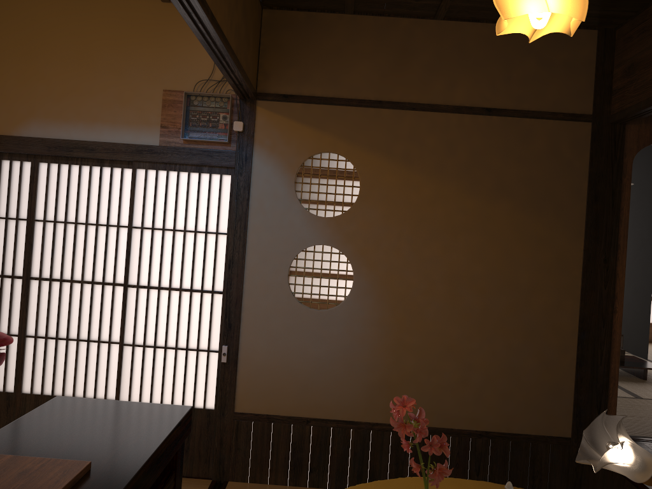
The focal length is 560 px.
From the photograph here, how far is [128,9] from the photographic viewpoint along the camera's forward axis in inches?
144

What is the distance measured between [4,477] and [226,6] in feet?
6.79

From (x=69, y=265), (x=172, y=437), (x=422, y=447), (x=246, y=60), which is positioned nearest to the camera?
(x=422, y=447)

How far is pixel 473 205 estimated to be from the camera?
3596 millimetres

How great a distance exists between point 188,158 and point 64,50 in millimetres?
1071

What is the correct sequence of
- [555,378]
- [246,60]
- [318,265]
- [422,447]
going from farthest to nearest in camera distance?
1. [318,265]
2. [555,378]
3. [246,60]
4. [422,447]

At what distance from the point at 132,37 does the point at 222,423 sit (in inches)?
100

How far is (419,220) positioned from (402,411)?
206 cm

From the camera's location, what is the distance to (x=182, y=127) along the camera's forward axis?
141 inches

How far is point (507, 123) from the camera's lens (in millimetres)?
3598

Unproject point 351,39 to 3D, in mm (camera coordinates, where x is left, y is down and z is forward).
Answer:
(-161, -1213, 3621)

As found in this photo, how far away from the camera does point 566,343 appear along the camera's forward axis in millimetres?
3577

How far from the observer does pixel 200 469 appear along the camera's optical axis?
11.9 feet

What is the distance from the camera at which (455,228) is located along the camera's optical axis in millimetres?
3595

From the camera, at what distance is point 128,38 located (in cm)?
364

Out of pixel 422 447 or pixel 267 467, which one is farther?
pixel 267 467

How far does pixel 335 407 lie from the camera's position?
3595 millimetres

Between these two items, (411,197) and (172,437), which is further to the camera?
(411,197)

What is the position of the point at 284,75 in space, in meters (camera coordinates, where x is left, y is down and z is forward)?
(0.26, -0.98, 3.63)

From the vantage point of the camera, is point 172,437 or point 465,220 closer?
point 172,437

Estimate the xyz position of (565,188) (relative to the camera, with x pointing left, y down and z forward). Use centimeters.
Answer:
(-152, -25, 359)

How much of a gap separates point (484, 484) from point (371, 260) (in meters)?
1.65

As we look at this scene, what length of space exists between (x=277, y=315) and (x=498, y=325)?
141 cm
